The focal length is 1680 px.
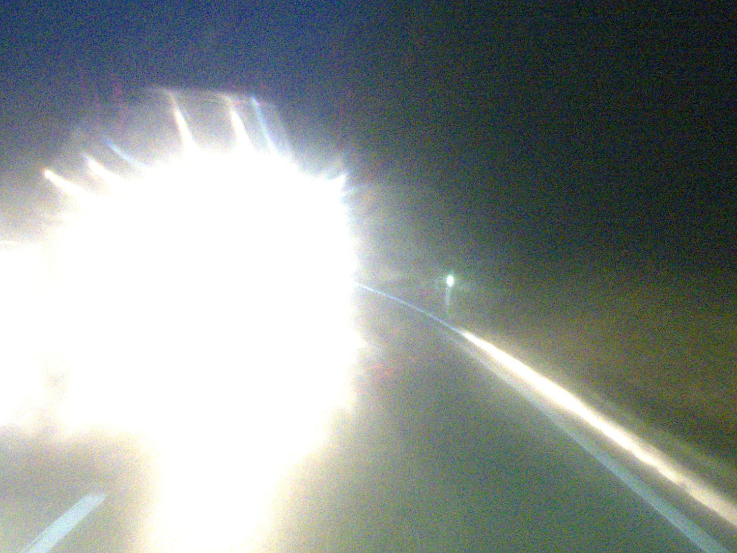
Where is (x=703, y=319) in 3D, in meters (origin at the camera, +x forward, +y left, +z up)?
(22.86, -4.57, -0.59)

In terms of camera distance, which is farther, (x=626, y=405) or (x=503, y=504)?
(x=626, y=405)

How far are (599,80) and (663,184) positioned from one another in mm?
5755

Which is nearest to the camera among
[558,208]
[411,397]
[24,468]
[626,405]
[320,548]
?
[320,548]

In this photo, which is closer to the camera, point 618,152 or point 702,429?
point 702,429

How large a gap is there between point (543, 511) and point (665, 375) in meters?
10.2

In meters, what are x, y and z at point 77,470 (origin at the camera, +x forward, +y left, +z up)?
(11.81, 2.04, -1.35)

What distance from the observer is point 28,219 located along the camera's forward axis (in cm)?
1192

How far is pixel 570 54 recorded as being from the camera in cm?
4567

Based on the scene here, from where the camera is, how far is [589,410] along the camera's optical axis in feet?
53.7

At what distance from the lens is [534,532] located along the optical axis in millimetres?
9368

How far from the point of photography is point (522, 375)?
21529mm

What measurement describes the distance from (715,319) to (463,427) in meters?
8.07

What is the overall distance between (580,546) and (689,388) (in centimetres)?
1023

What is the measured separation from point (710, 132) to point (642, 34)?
9.20 feet

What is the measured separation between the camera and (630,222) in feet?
140

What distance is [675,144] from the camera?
121 feet

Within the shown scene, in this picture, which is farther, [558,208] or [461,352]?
[558,208]

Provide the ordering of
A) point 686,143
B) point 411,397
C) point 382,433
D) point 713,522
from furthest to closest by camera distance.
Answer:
1. point 686,143
2. point 411,397
3. point 382,433
4. point 713,522

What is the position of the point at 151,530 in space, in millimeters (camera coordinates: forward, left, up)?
(9225, 1188, -1378)

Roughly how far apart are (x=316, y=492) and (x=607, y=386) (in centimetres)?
865

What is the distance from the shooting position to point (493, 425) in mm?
15069

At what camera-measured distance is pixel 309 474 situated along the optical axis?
11661mm
